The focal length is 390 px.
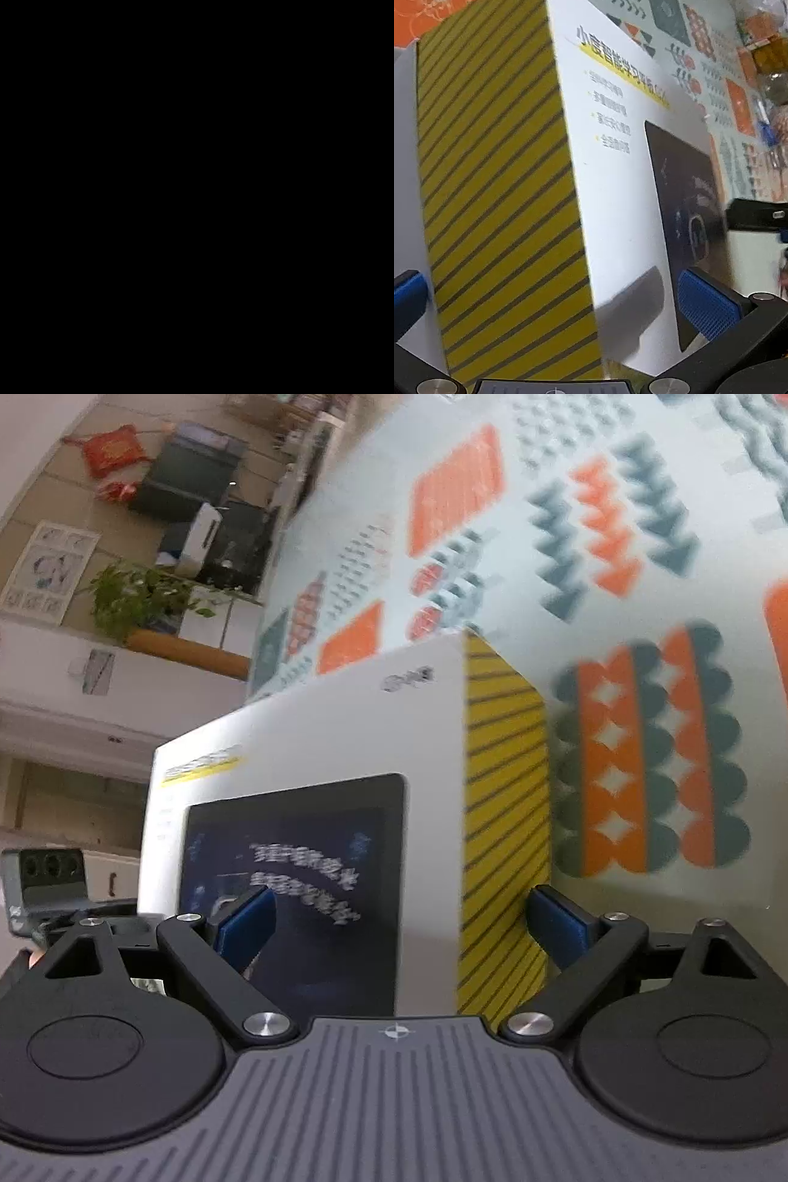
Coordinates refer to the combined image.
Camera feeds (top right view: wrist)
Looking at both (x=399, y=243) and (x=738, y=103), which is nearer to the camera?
(x=399, y=243)

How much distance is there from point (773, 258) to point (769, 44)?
485 mm

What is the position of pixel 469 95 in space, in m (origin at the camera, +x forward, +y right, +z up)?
(0.126, -0.041, 0.035)

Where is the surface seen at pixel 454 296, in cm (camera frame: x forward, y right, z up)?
(13.1, -4.8, -3.6)

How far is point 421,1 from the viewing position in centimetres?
23.0

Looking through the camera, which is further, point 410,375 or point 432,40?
point 432,40

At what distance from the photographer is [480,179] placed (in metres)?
0.122

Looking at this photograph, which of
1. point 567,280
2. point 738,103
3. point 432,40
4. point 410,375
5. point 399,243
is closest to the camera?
point 410,375

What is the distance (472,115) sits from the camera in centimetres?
12.5

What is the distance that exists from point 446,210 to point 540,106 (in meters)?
0.050

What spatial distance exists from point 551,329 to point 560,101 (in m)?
0.070

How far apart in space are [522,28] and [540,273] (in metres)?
0.078

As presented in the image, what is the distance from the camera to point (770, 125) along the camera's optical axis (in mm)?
780

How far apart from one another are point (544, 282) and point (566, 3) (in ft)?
0.313

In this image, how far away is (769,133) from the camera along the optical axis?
0.769 meters

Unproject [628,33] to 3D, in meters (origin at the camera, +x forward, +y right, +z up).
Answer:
(0.424, 0.046, 0.188)

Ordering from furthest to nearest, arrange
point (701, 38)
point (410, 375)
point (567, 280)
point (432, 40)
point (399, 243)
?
point (701, 38)
point (399, 243)
point (432, 40)
point (567, 280)
point (410, 375)

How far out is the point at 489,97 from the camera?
12.1cm

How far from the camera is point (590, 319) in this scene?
4.43 inches

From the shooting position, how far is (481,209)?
0.402ft

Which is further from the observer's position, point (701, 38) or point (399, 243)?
point (701, 38)

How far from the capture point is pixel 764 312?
0.089 metres

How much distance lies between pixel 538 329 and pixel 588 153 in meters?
0.058
